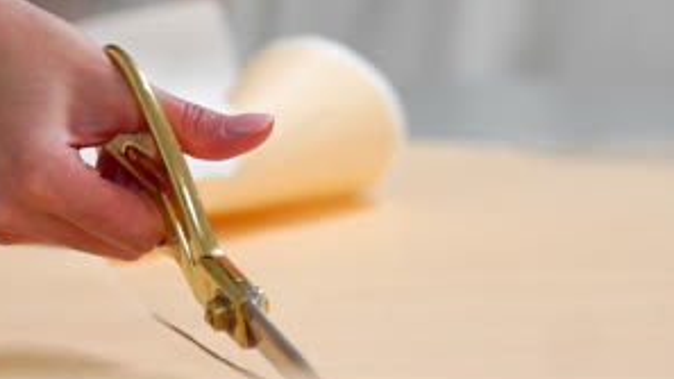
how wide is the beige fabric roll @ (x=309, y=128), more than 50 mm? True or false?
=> True.
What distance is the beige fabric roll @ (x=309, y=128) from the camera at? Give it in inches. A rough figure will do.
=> 56 in.
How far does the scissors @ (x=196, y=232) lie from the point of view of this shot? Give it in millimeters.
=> 976 mm.
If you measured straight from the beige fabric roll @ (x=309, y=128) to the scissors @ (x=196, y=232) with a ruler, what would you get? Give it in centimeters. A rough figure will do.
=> 46 cm.
